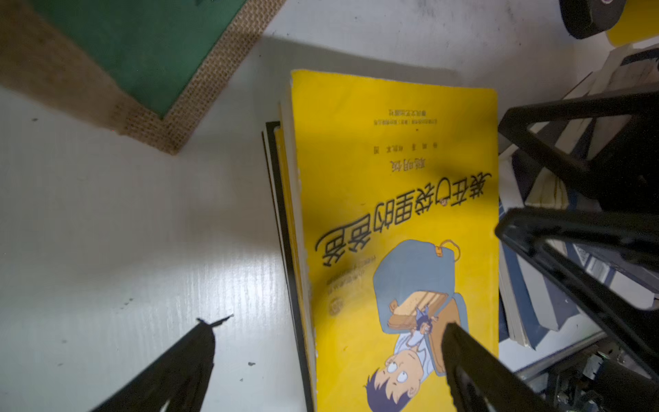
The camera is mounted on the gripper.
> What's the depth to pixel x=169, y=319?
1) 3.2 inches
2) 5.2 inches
2
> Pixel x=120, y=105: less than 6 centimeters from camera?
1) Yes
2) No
2
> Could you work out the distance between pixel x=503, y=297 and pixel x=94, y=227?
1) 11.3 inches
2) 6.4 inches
1
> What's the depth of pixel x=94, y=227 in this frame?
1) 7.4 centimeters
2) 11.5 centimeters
2
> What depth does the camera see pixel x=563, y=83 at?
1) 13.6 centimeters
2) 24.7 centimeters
2
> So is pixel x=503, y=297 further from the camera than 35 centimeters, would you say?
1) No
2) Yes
1
